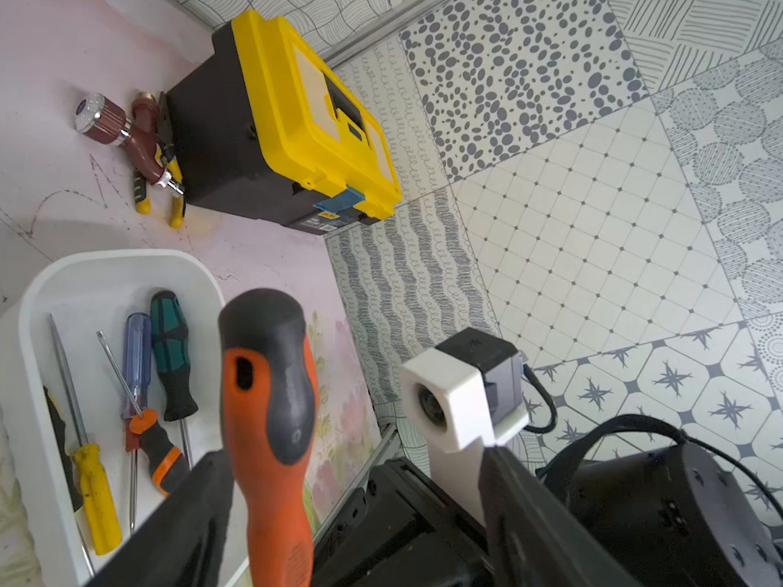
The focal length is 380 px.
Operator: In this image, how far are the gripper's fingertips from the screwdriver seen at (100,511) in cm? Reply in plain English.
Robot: Distance from the fingertips to the screwdriver seen at (100,511): 26.9 cm.
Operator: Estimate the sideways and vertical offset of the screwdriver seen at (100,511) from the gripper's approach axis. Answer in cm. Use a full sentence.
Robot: Move 17.8 cm to the left and 17.7 cm down.
